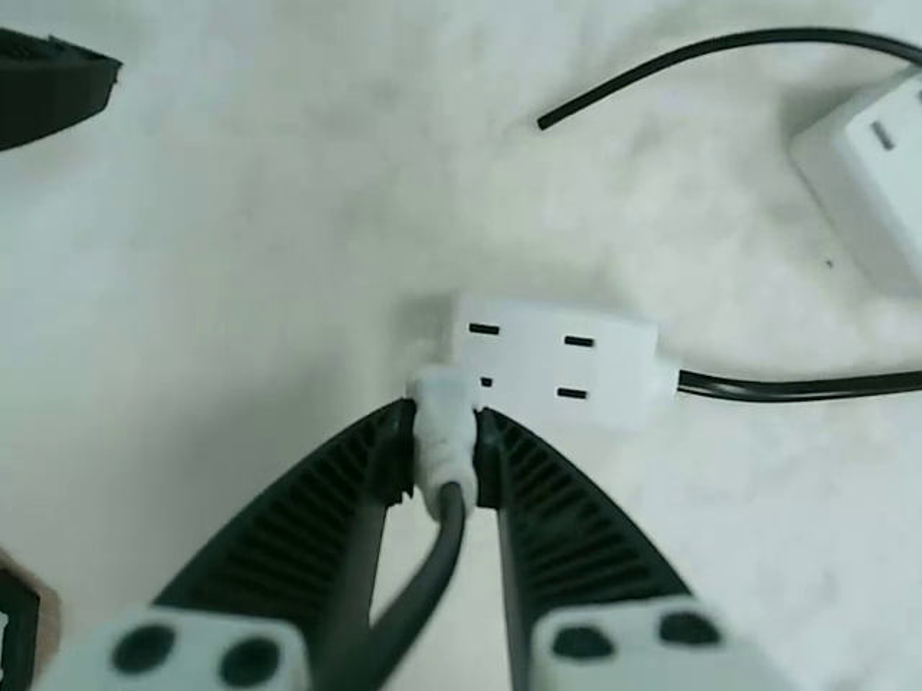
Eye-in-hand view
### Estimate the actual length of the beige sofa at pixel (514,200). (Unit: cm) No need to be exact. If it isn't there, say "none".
none

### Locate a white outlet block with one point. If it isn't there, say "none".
(553,362)

